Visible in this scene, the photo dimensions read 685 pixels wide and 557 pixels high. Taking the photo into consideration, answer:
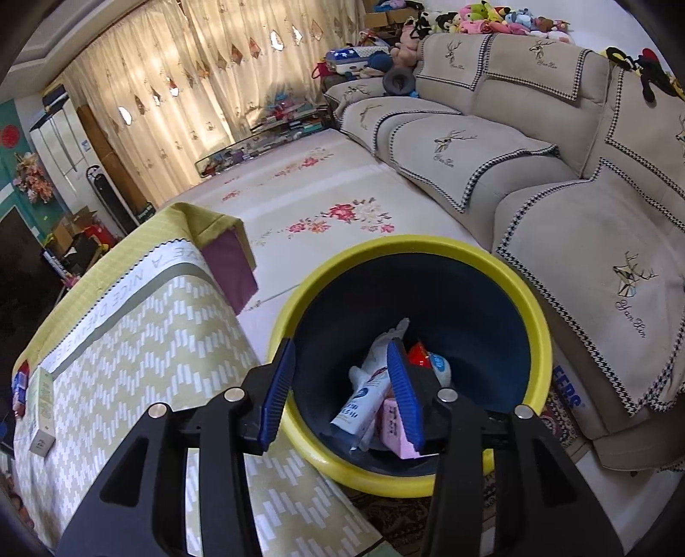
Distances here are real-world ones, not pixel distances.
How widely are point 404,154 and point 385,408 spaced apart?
1.068 metres

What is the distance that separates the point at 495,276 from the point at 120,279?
424mm

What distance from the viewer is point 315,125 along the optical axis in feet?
6.545

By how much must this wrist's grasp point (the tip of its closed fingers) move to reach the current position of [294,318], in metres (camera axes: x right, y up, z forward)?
(-0.041, 0.004, 0.099)

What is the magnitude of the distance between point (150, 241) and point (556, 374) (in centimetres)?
99.6

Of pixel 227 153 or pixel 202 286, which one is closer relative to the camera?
pixel 202 286

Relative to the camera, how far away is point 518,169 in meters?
0.628

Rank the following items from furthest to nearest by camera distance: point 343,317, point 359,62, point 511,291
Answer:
point 359,62 → point 343,317 → point 511,291

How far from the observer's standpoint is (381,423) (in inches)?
8.44

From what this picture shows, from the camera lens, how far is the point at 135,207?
1916mm

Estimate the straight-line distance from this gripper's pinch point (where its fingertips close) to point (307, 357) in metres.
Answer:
0.118

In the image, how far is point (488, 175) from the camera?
0.657m

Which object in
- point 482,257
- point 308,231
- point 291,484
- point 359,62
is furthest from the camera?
point 359,62

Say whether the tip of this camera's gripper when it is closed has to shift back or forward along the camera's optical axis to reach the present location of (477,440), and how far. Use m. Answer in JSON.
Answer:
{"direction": "back", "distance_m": 0.075}

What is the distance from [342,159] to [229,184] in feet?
2.853

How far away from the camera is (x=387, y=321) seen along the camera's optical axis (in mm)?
316

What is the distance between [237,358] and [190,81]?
2.730 meters

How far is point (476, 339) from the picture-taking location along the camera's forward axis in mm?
253

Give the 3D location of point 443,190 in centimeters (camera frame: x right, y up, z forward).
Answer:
(36.5, 32.1, 84.5)

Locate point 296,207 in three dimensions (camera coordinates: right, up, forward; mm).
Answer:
(-212, 359, 1244)

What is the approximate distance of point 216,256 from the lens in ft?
1.467

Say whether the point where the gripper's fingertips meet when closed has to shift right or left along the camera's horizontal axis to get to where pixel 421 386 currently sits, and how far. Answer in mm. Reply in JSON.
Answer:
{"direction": "right", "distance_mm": 27}

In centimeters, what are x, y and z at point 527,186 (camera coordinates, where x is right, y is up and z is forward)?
(56.5, 28.5, 61.1)

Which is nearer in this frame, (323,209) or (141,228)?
(141,228)

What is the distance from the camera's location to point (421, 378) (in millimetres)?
87

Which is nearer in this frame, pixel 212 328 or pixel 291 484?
pixel 291 484

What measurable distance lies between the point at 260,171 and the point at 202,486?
195.5cm
